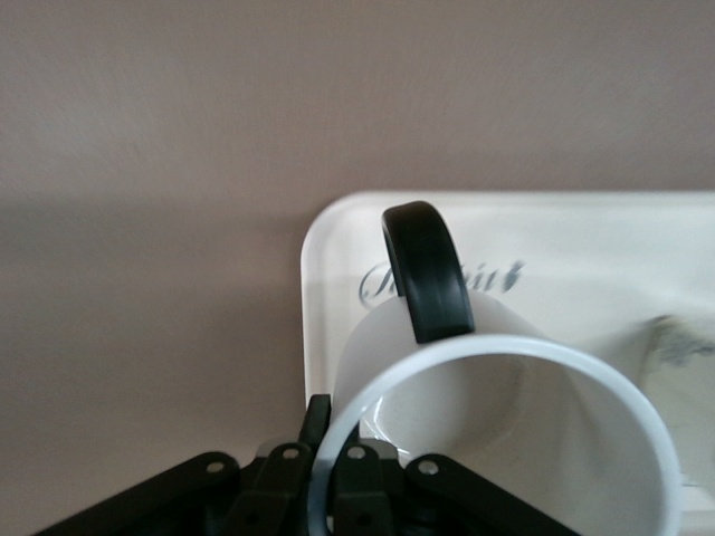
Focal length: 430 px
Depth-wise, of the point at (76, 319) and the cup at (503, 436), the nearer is the cup at (503, 436).
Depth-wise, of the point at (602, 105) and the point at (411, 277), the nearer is the point at (411, 277).
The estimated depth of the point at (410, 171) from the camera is 9 inches.
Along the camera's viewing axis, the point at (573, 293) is 9 inches out.
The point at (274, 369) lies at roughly 10 inches from the camera.
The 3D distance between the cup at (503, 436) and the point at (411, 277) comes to 5 inches.
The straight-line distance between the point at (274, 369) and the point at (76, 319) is 4 inches.
